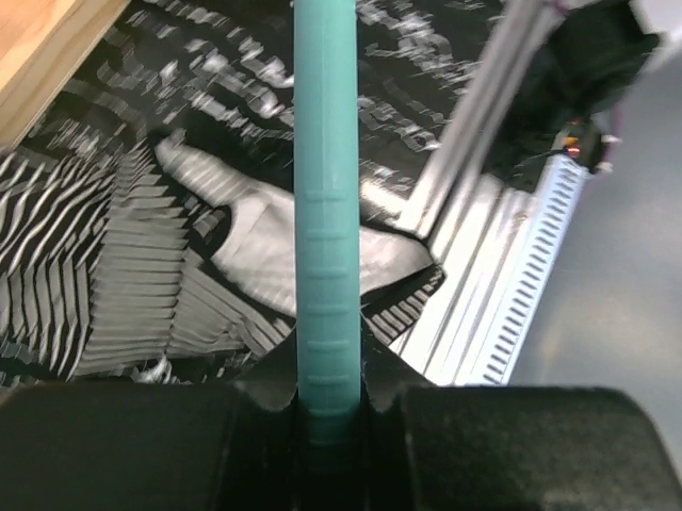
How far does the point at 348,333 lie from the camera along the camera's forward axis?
7.0 cm

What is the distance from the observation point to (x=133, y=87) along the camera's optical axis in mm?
420

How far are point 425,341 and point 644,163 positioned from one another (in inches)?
14.50

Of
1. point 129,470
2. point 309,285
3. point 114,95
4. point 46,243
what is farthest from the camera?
point 114,95

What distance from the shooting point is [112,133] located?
15.96 inches

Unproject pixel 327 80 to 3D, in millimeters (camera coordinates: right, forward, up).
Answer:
(-2, 69, 30)

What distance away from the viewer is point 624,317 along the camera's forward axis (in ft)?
1.492

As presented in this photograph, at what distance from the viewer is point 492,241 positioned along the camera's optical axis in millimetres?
450

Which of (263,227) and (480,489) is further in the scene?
(263,227)

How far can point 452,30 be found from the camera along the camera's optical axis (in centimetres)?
51.1

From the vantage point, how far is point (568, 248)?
463 mm

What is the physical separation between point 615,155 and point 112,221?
57.1 centimetres

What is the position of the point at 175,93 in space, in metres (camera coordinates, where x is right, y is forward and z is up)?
(-0.173, 0.427, 0.172)

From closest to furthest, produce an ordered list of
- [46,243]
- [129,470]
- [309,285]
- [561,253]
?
1. [129,470]
2. [309,285]
3. [46,243]
4. [561,253]

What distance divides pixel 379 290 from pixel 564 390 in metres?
0.382

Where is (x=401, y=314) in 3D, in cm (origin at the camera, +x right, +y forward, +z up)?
(5.8, 41.1, -5.5)

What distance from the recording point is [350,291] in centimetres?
7.0

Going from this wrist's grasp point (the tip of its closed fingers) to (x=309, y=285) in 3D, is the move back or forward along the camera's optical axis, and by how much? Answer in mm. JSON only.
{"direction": "back", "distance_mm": 81}

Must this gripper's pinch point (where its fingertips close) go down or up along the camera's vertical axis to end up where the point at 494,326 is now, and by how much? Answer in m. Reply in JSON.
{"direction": "down", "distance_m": 0.050}

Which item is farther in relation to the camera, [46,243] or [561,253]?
[561,253]

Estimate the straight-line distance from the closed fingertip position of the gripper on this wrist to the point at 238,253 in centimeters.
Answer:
26.2

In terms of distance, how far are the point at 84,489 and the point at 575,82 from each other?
1.500 ft

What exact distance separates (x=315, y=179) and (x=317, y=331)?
0.025 m

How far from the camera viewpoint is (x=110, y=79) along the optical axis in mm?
418

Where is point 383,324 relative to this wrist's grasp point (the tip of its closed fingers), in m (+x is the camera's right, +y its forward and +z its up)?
(0.041, 0.257, -0.044)

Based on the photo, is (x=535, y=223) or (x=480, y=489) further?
(x=535, y=223)

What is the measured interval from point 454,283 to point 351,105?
382 millimetres
